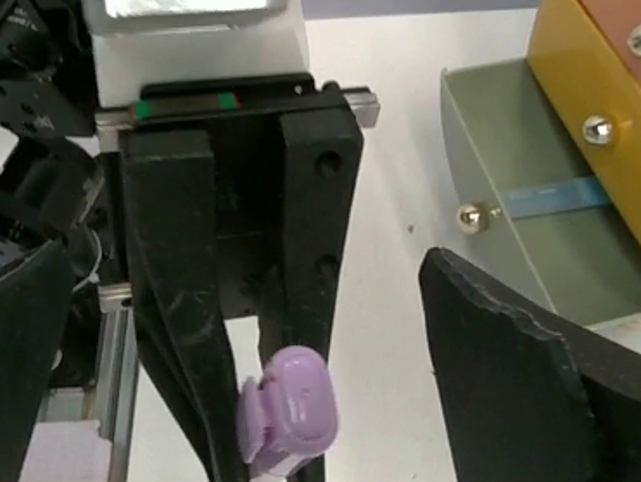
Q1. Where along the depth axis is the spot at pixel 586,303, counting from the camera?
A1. 0.481 m.

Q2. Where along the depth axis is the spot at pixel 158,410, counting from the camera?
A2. 0.478 m.

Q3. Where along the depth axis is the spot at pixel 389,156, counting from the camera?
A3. 0.586 m.

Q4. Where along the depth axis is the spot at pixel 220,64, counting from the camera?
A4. 0.181 m.

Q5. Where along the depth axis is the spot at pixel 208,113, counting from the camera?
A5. 0.174 m.

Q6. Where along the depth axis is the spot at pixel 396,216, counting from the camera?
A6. 0.555 m.

